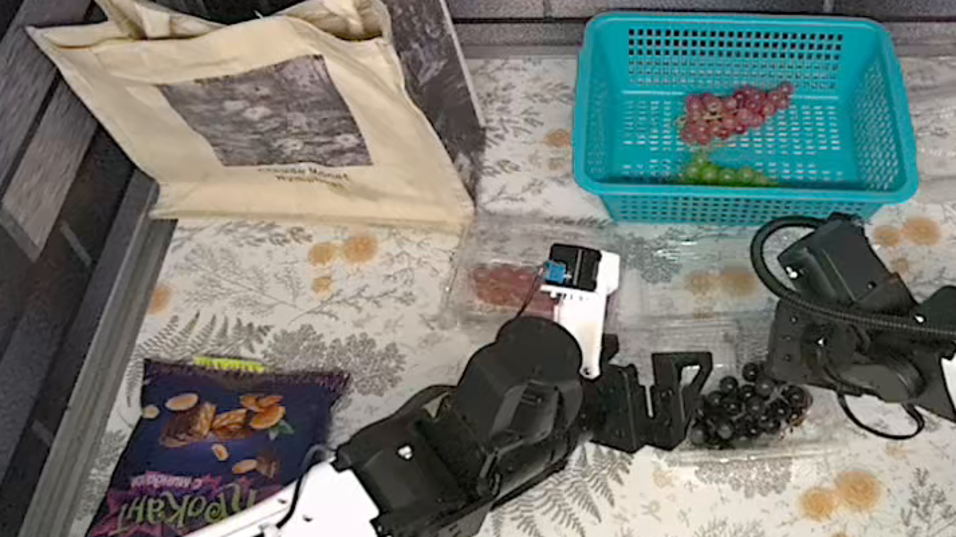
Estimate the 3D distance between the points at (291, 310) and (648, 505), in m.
0.419
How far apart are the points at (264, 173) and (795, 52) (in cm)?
61.9
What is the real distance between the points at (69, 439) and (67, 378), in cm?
6.4
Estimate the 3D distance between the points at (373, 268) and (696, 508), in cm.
42.0
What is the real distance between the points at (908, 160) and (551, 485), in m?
0.483
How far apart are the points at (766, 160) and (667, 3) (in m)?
0.245
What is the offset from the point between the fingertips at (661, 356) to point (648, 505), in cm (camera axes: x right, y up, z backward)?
-0.8, -15.4, -8.9
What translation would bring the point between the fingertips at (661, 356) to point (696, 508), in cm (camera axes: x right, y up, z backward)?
3.5, -15.7, -8.9
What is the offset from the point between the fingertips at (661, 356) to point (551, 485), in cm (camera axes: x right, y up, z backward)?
-9.6, -14.0, -10.0
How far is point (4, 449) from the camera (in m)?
0.883
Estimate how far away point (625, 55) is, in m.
1.151
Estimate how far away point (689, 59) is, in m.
1.155
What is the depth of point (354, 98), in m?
0.937
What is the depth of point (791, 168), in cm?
112.9
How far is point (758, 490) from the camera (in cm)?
88.8
